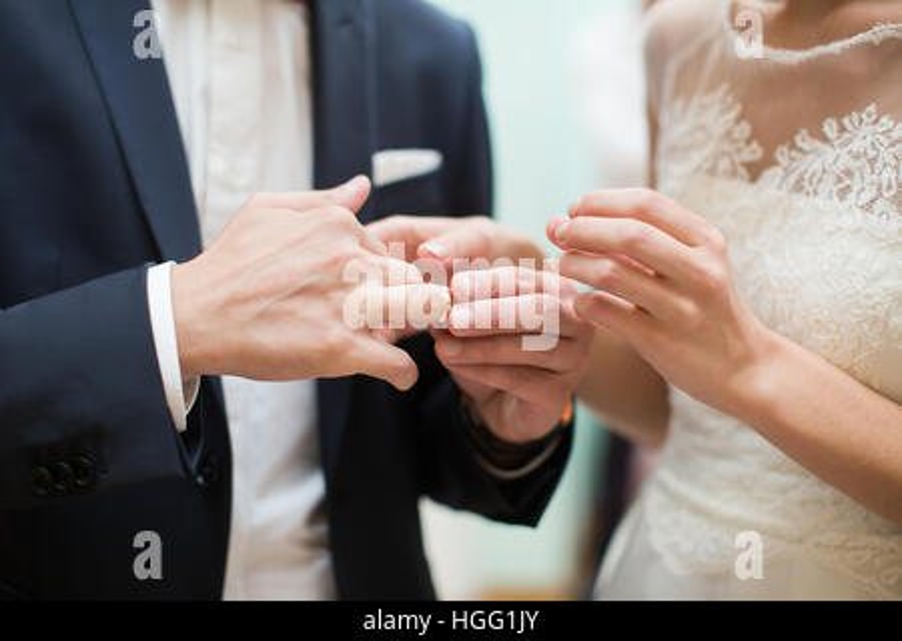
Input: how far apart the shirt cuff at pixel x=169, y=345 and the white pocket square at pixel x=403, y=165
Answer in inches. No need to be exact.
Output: 12 in
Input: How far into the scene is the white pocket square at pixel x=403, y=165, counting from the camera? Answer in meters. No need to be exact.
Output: 0.98 m
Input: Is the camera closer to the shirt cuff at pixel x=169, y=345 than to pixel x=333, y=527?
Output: yes
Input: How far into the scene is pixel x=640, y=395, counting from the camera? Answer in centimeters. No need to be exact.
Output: 106 cm
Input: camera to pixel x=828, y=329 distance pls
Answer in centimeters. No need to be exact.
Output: 86 cm
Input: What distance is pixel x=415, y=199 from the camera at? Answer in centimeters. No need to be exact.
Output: 99 cm
